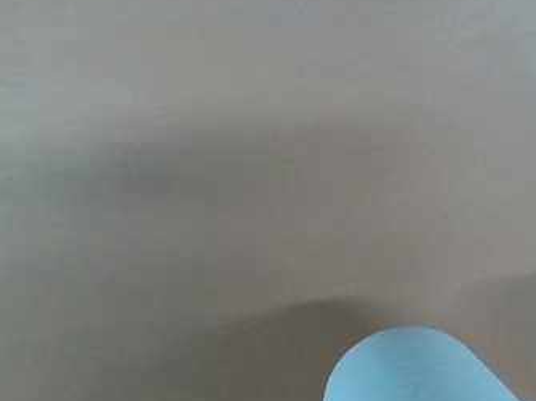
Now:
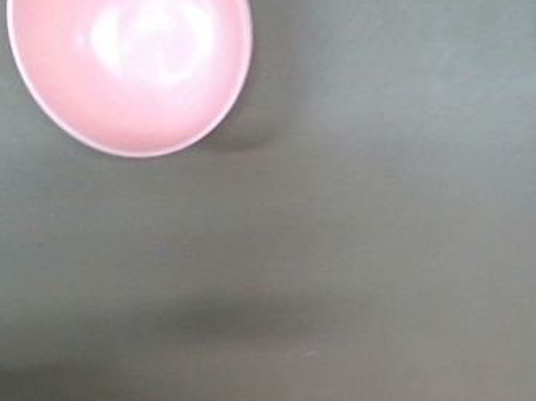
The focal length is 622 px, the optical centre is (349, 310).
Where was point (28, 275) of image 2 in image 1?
[338, 210]
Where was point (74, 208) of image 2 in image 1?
[430, 81]
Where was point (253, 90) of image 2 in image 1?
out of view
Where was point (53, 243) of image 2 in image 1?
[387, 149]
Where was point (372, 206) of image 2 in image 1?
out of view
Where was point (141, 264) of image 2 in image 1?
out of view
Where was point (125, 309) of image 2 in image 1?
[502, 258]
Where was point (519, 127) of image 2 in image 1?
out of view
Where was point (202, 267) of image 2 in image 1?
out of view
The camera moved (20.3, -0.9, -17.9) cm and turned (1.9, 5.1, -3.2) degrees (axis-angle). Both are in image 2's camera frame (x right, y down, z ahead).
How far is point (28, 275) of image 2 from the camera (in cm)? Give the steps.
Same point in image 1: (338, 210)
Lens distortion: small
With the camera's turn undone = (338, 210) rotated by (-1.9, -5.1, 3.2) degrees = (288, 229)
Parallax in x = 288 - 28 = 260 px
Pixels from centre = 288 - 349 = -61 px
Depth = (focal length × move right - pixels from centre × move ahead) / parallax = (622 × 20.3 - (-61) × (-17.9)) / 260 = (12626.6 - 1091.9) / 260 = 11534.7 / 260 = 44.4 cm
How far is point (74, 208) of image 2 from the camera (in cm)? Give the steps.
Same point in image 1: (430, 81)
Lens distortion: small
With the camera's turn undone = (430, 81) rotated by (-1.9, -5.1, 3.2) degrees = (385, 109)
Parallax in x = 385 - 74 = 311 px
Pixels from centre = 385 - 349 = 36 px
Depth = (focal length × move right - pixels from centre × move ahead) / parallax = (622 × 20.3 - 36 × (-17.9)) / 311 = (12626.6 - (-644.4)) / 311 = 13271 / 311 = 42.7 cm
